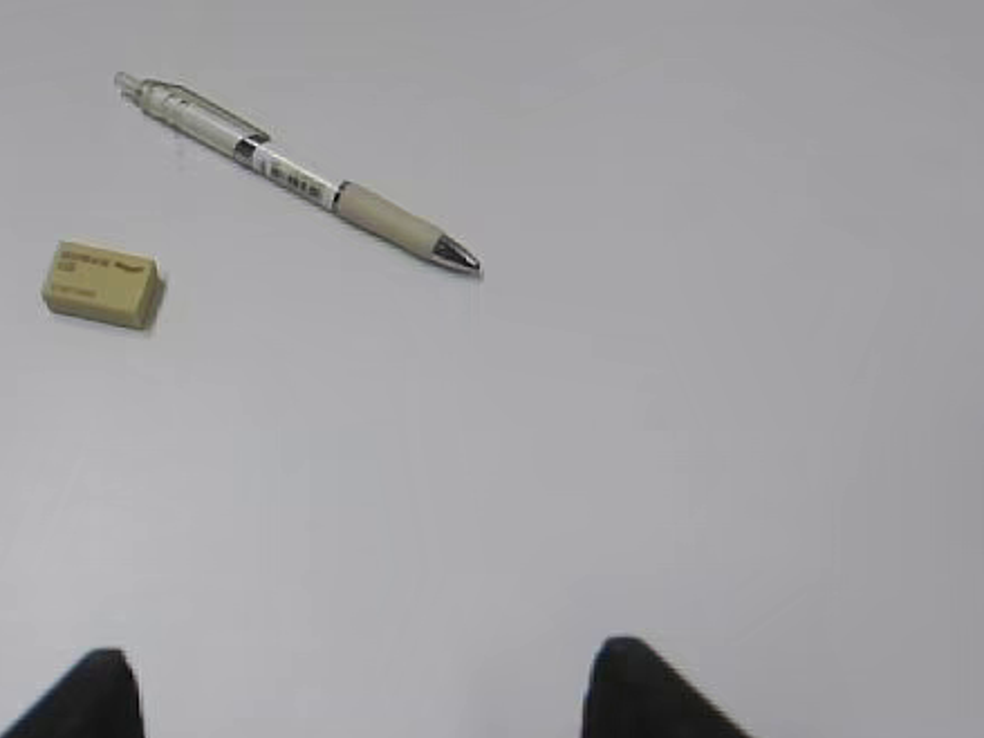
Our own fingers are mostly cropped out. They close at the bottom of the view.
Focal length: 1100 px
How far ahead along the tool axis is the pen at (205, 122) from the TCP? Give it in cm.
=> About 30.3 centimeters.
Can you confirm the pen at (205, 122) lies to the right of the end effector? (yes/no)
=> No
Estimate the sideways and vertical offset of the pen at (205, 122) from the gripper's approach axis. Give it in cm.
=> Go 5.1 centimeters to the left and 3.3 centimeters up.
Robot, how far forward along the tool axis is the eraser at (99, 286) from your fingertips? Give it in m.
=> About 0.253 meters along the axis.
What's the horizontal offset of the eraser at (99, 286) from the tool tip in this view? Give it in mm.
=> Something like 82 millimeters to the left.
